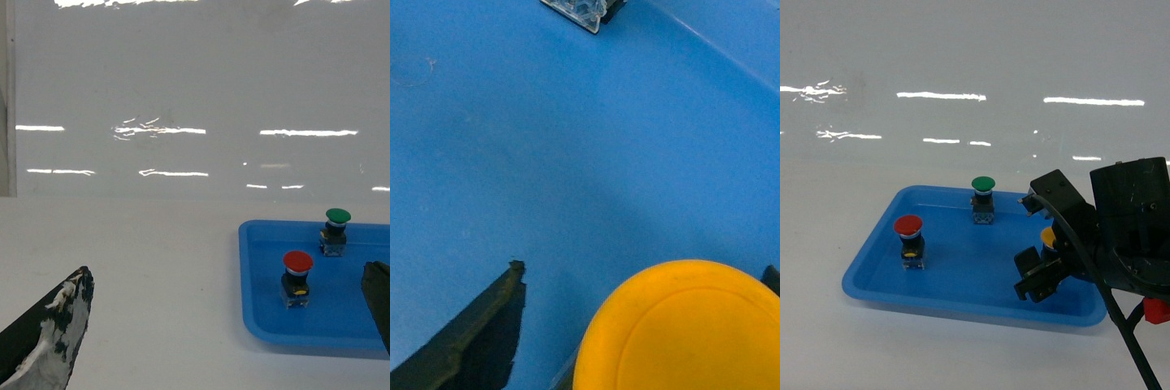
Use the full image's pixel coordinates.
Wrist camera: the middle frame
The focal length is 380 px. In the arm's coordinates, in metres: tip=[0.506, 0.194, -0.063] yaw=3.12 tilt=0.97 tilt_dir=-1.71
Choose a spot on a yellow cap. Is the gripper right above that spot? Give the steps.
Yellow cap: pixel (705, 339)
Spot straight below the gripper: (640, 281)
Gap right in the image ≈ 0.005 m
Gap up in the image ≈ -0.017 m
Image right, in the arm's axes = (cos(yaw), sin(yaw)) = (cos(3.12), sin(3.12)) = (-1.000, 0.022)
Image up, in the arm's axes = (-sin(yaw), cos(yaw)) = (-0.022, -1.000)
Move = gap right × image right + gap up × image up = 0.005 × (-1.000, 0.022) + (-0.017) × (-0.022, -1.000) = (-0.005, 0.017) m
Goal = tip + move = (0.506, 0.194) + (-0.005, 0.017) = (0.501, 0.211) m
Distance to move = √((-0.005)² + 0.017²) = 0.018 m
Lined up (within 0.02 m)? 0.018 < 0.02, so yes
